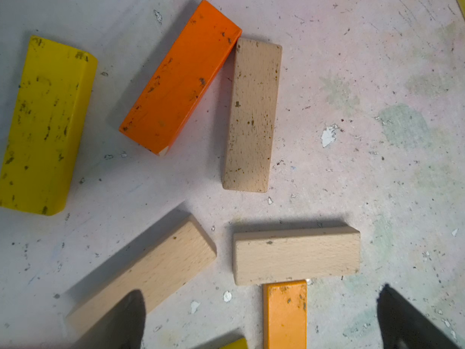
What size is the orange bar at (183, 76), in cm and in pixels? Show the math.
Physical size ≈ 8.6 cm
Edges: (140, 144), (223, 15)
Apparent size = √((223 − 140)² + (144 − 15)²) = 153 px
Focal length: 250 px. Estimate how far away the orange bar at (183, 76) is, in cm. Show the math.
Distance = focal length × physical size ÷ apparent size = 250 × 8.6 ÷ 153 = 14.1 cm
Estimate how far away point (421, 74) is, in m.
0.194
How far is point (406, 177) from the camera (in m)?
0.198
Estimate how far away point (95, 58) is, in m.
0.153
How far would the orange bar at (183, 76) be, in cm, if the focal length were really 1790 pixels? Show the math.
Distance = focal length × physical size ÷ apparent size = 1790 × 8.6 ÷ 153 = 100.6 cm
